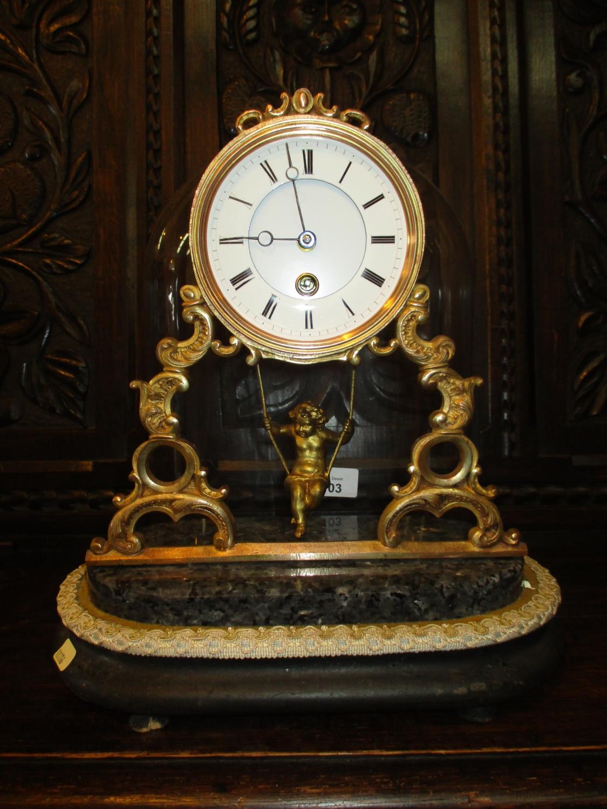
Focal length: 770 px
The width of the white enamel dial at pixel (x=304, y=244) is 11.6cm.
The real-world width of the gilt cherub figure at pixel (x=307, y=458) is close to 3.7cm.
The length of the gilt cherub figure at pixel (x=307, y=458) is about 7.0cm.
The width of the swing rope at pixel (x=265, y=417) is 0.2cm.
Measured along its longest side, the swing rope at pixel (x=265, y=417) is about 6.3cm.
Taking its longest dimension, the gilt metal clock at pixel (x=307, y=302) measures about 23.3cm.
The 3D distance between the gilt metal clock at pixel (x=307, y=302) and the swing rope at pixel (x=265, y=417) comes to 6.9cm.
